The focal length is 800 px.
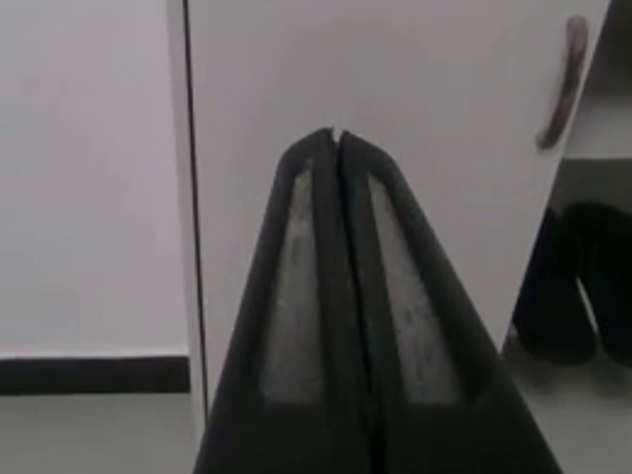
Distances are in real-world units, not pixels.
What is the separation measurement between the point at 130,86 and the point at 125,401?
471mm

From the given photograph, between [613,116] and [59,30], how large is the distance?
1.573 ft

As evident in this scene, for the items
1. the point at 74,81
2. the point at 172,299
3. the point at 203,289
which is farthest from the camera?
the point at 172,299

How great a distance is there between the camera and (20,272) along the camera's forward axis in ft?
2.96

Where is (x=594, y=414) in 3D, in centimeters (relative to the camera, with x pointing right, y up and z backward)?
(31.6, -20.1, -93.9)

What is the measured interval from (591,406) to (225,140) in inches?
25.84

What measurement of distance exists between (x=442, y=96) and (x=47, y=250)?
0.57 meters

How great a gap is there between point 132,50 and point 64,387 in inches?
19.81

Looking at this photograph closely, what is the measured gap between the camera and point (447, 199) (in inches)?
20.70

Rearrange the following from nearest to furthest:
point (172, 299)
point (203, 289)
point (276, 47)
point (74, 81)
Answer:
point (276, 47)
point (203, 289)
point (74, 81)
point (172, 299)

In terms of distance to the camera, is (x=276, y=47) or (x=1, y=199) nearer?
(x=276, y=47)

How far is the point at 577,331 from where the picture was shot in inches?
29.17

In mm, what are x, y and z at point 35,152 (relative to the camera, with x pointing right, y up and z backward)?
(-287, 86, -794)

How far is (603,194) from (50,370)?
0.70 m

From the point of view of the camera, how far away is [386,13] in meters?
0.43

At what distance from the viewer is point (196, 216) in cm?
50.0

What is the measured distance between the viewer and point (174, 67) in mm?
424

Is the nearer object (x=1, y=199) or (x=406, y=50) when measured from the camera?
(x=406, y=50)

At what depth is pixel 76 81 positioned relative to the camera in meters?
0.74

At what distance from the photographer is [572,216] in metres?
0.85

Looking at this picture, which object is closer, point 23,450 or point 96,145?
point 96,145

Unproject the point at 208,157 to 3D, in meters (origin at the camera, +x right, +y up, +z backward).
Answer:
(-0.065, 0.048, -0.473)

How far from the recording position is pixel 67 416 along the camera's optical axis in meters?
1.02
